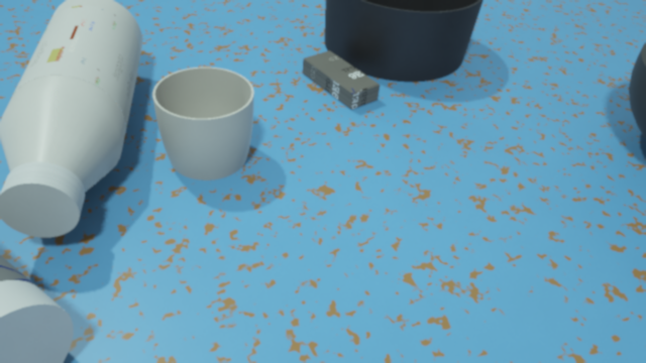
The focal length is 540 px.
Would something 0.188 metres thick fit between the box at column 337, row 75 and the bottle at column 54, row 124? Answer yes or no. no
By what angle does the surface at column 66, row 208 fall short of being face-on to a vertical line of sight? approx. 90 deg
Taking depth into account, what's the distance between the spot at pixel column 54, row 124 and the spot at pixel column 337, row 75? approx. 0.173 metres
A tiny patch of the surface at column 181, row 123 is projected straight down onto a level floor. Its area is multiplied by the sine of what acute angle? approx. 0 deg
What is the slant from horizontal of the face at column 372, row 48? approx. 87 deg
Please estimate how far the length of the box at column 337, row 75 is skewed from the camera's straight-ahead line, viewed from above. approx. 42 deg
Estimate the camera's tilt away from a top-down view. approx. 49 deg
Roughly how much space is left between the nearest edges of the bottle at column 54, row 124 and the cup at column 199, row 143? approx. 0.015 metres
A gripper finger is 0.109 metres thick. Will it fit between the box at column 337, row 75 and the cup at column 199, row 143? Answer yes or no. no
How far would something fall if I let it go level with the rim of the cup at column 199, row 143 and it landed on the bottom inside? approx. 0.037 metres
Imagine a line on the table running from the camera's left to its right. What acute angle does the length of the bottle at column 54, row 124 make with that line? approx. 81 deg
